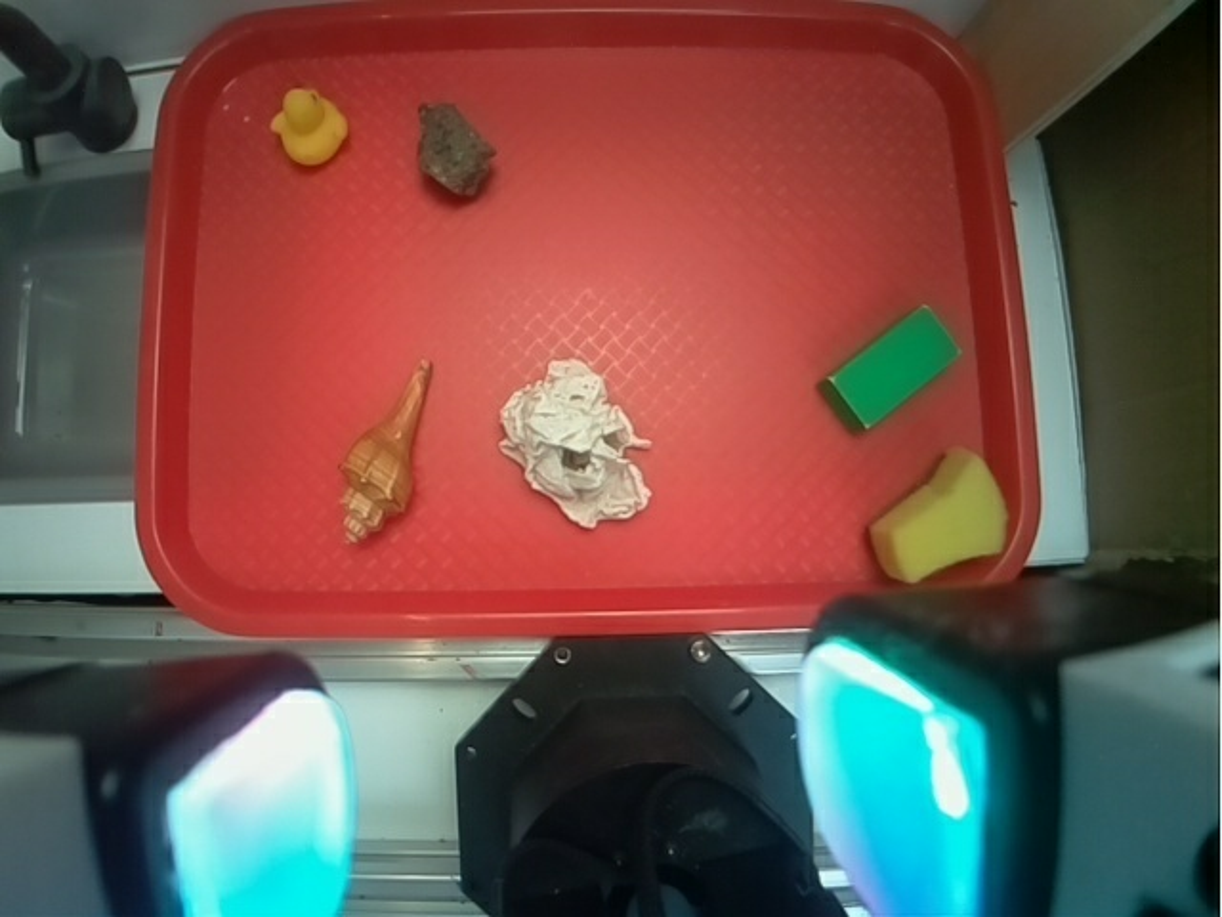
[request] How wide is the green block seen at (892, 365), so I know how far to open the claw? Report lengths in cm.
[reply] 3.2 centimetres
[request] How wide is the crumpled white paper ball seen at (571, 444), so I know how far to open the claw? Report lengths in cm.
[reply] 5.2 centimetres
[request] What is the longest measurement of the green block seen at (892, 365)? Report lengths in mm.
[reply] 67 millimetres
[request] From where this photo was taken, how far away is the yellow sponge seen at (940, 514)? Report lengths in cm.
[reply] 27.0 centimetres
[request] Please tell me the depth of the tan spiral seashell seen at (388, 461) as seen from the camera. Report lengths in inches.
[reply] 10.7 inches
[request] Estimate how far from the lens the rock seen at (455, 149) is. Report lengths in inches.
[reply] 11.2 inches
